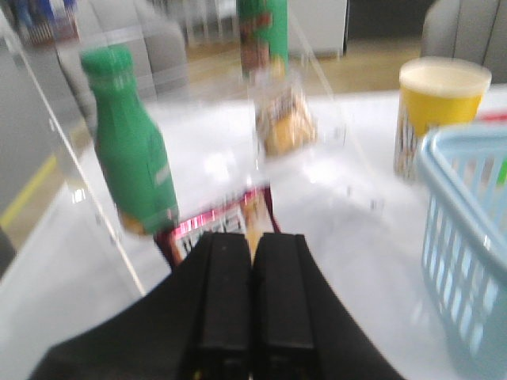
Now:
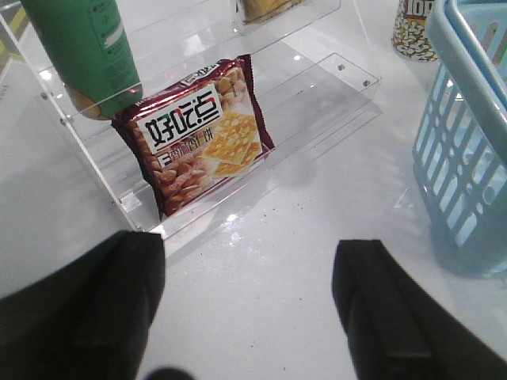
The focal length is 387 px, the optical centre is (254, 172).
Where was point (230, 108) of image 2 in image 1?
[253, 227]
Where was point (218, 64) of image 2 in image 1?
[243, 192]
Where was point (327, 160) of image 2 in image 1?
[342, 274]
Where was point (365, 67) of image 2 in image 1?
[371, 190]
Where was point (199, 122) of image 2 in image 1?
hidden
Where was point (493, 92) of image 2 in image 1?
[470, 214]
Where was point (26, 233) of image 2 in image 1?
hidden
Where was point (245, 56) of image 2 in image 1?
[265, 185]
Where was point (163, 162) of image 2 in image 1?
hidden
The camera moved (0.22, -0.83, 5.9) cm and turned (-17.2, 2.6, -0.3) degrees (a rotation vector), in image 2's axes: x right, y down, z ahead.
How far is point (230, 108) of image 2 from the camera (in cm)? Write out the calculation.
Match in image 1: (253, 227)
Lens distortion: small
With the camera's turn undone = (253, 227) rotated by (17.2, -2.6, 0.3) degrees = (235, 110)
Disparity in x = 235 − 230 = 5 px, too small to triangulate
Depth by eye ≈ 38.2 cm
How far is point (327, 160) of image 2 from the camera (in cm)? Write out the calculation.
Match in image 1: (342, 274)
Lens distortion: small
With the camera's turn undone = (342, 274) rotated by (17.2, -2.6, 0.3) degrees = (321, 156)
Disparity in x = 321 − 327 = -6 px, too small to triangulate
Depth by eye ≈ 46.0 cm
